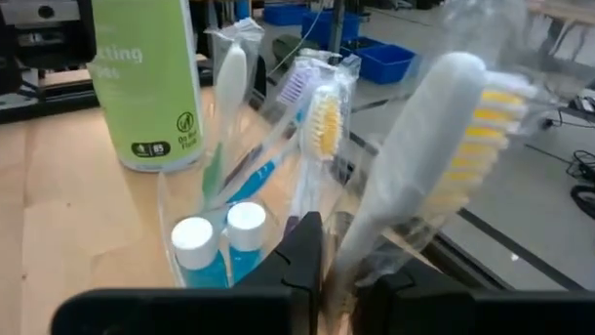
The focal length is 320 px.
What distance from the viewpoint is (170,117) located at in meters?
0.330

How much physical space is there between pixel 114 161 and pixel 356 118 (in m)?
2.111

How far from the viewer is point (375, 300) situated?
0.068 meters

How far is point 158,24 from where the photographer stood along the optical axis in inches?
11.00

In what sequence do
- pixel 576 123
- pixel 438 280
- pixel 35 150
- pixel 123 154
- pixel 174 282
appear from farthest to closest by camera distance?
1. pixel 576 123
2. pixel 35 150
3. pixel 123 154
4. pixel 174 282
5. pixel 438 280

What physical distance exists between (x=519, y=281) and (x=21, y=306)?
5.138 feet

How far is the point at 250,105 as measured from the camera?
51.8 centimetres

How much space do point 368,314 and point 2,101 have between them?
1.889 ft

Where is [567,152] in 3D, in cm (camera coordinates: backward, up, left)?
(-210.6, 9.9, -182.4)

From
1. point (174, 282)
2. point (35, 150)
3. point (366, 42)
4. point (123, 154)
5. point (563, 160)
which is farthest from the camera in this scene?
point (366, 42)

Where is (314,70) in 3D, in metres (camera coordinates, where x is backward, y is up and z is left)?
(-0.189, 0.058, -0.010)

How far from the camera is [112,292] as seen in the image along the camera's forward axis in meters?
0.034

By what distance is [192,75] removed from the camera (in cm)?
33.5

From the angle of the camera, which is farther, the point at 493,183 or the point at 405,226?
the point at 493,183

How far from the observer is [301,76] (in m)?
0.190

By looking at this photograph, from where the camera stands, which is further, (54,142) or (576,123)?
(576,123)

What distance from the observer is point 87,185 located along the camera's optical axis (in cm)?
34.0

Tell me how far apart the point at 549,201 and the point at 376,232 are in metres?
2.124

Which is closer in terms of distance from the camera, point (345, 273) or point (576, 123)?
point (345, 273)

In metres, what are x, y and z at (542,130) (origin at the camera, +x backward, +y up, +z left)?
(-2.361, 0.281, -1.859)

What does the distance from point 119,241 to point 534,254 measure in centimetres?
168.3

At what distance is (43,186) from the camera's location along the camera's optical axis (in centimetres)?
33.5

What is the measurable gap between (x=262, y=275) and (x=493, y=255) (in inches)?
63.82
